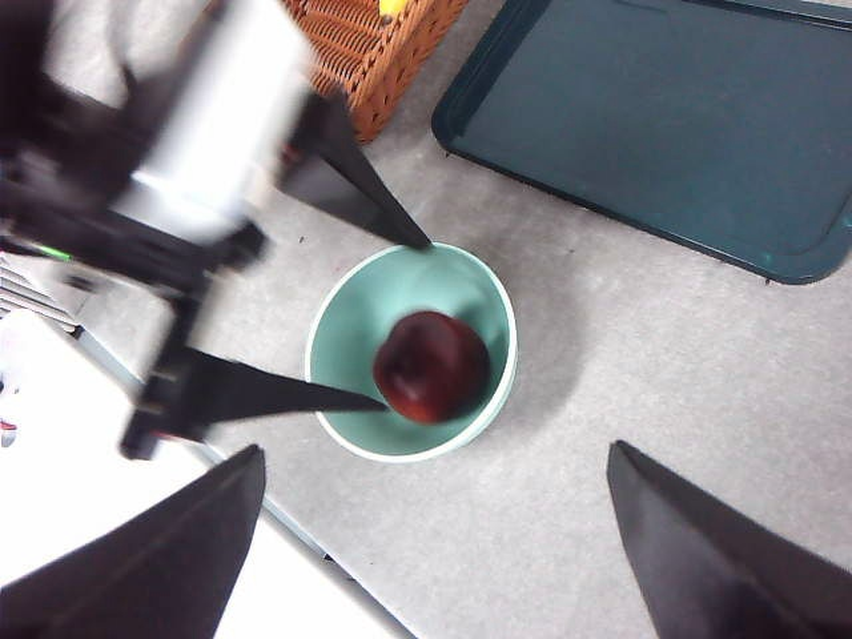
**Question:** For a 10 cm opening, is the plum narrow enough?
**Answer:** yes

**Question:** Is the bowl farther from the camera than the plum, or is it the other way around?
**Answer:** the bowl

